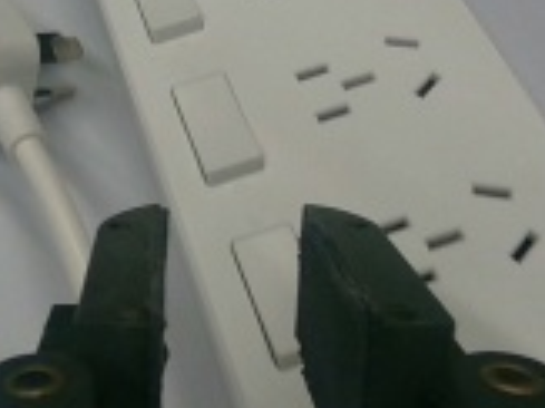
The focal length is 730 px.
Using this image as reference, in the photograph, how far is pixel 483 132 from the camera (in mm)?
171

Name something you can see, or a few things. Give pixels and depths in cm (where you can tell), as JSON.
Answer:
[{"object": "white cable", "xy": [45, 182]}, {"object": "white power strip", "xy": [399, 75], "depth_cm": 17.9}]

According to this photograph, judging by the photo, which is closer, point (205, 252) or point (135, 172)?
point (205, 252)

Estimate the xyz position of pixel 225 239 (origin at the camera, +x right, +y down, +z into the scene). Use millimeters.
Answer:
(-11, 8, 158)

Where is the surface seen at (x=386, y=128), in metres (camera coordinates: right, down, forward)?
(0.025, -0.017, 0.171)

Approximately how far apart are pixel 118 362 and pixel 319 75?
0.118 m

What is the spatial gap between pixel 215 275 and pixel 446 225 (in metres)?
0.049

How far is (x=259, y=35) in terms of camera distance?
0.185m

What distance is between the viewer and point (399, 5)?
7.46 inches

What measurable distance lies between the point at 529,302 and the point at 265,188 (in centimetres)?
5.8

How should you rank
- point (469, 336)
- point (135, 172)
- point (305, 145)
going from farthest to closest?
point (135, 172) → point (305, 145) → point (469, 336)

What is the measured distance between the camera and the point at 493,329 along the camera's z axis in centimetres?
14.8

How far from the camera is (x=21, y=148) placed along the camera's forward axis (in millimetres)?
169

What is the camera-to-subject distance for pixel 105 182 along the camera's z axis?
195mm

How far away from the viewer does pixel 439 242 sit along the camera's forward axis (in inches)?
6.18

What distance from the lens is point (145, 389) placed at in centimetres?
7.6

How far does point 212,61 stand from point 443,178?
0.204 ft

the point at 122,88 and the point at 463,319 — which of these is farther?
the point at 122,88
